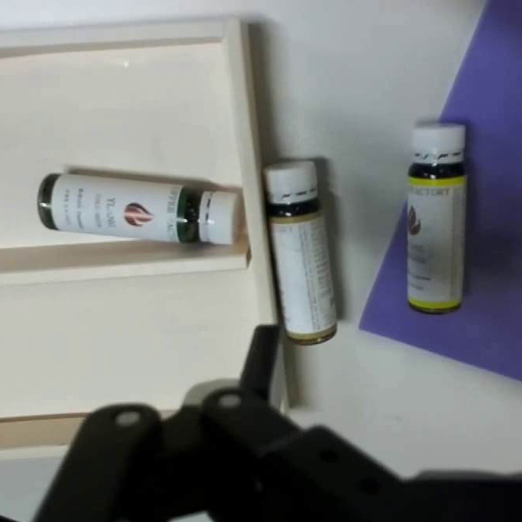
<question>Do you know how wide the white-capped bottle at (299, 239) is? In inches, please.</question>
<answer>Best guess: 0.9 in.</answer>
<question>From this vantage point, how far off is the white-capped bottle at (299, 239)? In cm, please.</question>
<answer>The white-capped bottle at (299, 239) sits about 23.6 cm away.</answer>
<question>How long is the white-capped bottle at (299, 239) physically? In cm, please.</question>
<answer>Approximately 7.9 cm.</answer>
